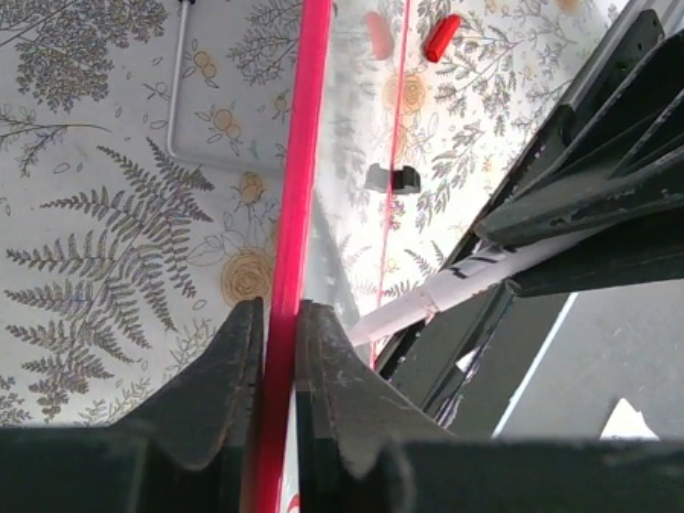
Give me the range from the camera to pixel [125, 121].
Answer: Approximately 34.7 centimeters
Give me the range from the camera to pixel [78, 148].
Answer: Approximately 33.2 centimeters
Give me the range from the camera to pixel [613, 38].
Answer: Approximately 64.1 centimeters
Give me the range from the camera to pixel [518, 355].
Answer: Approximately 56.2 centimeters
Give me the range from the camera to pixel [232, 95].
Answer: Approximately 38.7 centimeters
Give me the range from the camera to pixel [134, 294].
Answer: Approximately 35.4 centimeters
